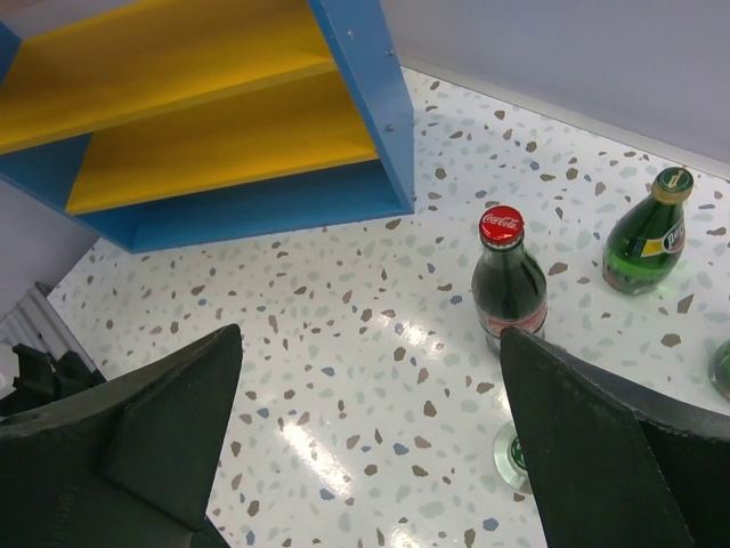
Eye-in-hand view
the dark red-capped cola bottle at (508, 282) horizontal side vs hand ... Right.
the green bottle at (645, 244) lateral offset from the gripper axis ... Right by 253 mm.
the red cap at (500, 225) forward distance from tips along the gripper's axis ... 124 mm.
